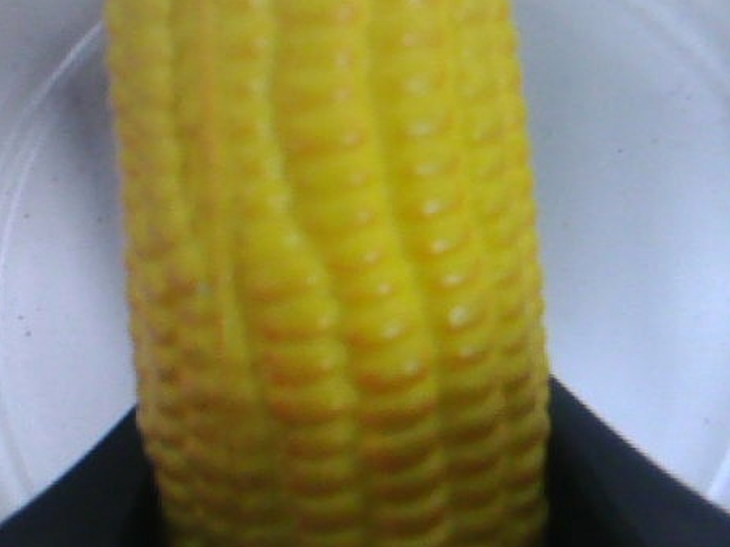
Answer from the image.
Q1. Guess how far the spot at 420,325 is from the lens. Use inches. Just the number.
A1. 3.1

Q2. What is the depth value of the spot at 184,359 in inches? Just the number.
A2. 3.2

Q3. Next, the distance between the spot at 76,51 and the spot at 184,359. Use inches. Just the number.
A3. 3.4

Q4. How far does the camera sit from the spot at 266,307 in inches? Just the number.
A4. 3.0

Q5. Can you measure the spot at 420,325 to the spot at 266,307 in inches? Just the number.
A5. 0.6

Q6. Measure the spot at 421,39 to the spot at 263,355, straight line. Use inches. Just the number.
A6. 1.4

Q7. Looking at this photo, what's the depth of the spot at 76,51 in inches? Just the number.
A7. 5.6

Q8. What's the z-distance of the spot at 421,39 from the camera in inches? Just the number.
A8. 2.9

